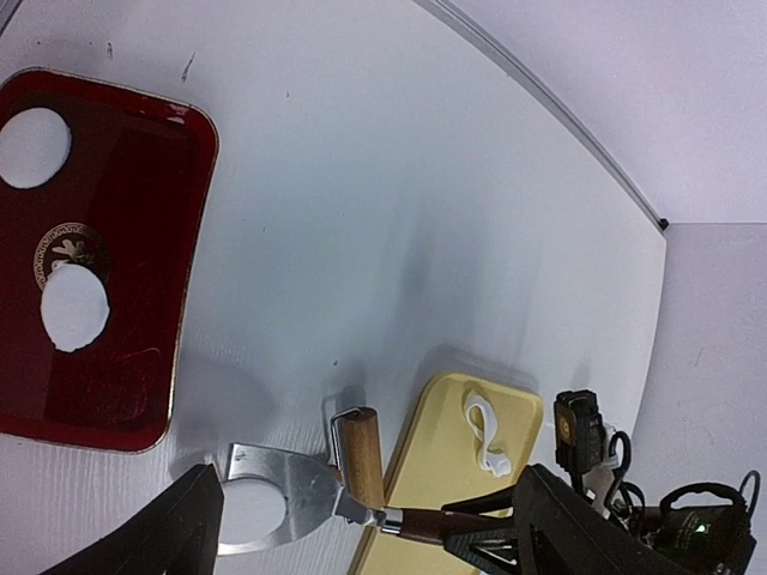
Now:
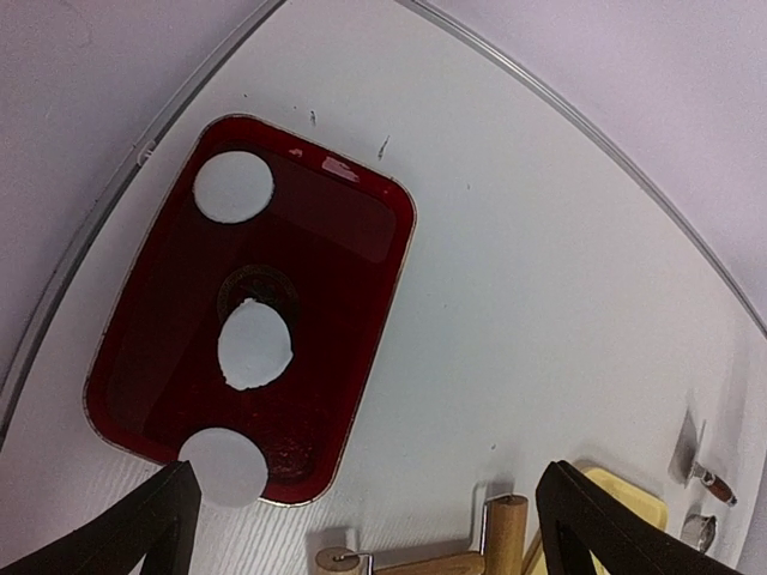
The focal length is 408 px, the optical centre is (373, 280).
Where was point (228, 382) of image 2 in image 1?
[57, 347]
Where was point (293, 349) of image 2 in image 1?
[109, 303]
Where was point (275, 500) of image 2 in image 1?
[123, 449]
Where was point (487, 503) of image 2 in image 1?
[334, 420]
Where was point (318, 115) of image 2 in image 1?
[115, 46]
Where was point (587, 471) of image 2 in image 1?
[447, 374]
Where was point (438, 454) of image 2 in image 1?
[275, 378]
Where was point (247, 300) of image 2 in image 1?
[60, 263]
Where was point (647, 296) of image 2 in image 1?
[510, 189]
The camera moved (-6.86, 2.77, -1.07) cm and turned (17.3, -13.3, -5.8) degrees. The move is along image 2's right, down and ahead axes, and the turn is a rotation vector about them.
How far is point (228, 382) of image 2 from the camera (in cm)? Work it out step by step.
Same point in image 1: (57, 347)
Lens distortion: too large to triangulate
Depth by eye ≈ 24.4 cm
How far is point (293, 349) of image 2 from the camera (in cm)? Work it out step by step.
Same point in image 1: (109, 303)
Lens distortion: too large to triangulate
Depth by eye ≈ 26.7 cm
